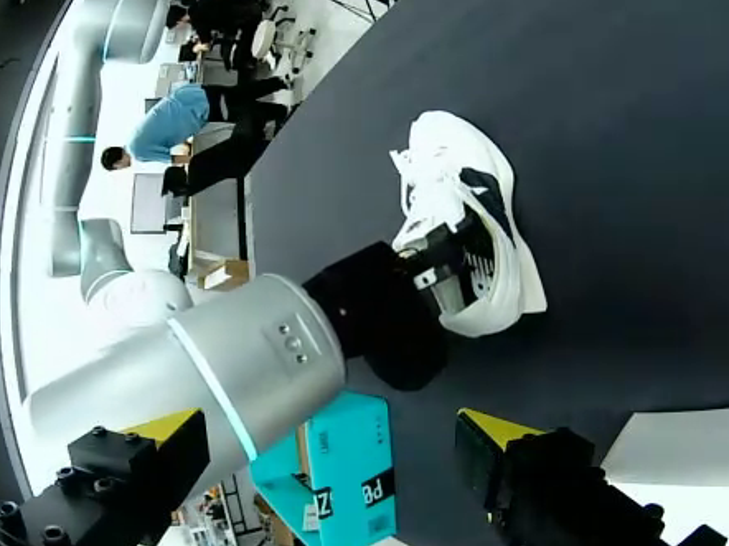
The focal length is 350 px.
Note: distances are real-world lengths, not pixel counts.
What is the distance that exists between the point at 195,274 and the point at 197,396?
122.76 inches

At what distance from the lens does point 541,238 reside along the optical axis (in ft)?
1.134

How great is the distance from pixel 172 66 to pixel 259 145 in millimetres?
2337

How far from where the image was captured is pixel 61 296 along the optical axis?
2210 mm

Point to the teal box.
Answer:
[343, 492]

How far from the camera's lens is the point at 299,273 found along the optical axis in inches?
32.29

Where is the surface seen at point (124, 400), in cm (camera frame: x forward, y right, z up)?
(12.6, -11.1, -5.9)

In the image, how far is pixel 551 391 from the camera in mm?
331

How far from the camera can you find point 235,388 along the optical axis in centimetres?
15.3

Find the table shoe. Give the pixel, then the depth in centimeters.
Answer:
(467, 210), 34.0 centimeters

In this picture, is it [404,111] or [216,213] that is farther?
[216,213]

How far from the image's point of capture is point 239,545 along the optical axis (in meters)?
2.618

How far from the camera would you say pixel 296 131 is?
821 millimetres

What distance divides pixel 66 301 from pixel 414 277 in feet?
10.859

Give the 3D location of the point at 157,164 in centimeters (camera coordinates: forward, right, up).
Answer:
(291.2, -203.4, 111.3)

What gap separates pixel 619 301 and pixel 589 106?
7.83 inches

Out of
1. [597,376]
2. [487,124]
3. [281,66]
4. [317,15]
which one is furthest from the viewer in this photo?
[281,66]

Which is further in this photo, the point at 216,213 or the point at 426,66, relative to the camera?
the point at 216,213

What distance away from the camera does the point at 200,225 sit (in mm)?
3198
